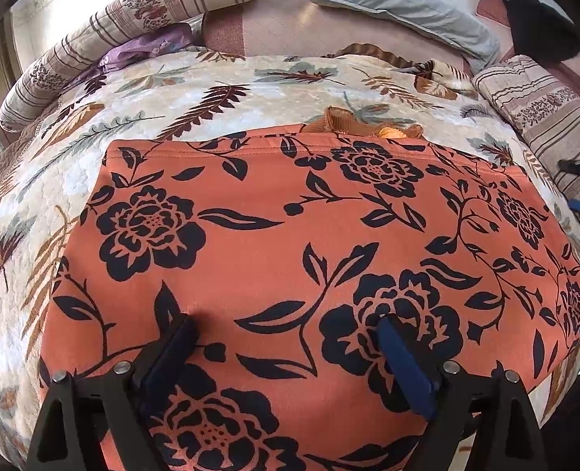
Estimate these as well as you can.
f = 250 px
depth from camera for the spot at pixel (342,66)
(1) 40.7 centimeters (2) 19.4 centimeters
(1)
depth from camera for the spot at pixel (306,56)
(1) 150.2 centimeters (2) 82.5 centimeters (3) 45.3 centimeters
(3)
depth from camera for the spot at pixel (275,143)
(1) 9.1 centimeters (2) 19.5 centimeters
(2)
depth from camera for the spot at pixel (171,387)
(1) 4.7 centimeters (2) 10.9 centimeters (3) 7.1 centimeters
(3)
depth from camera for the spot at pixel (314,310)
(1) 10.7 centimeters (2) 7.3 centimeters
(1)
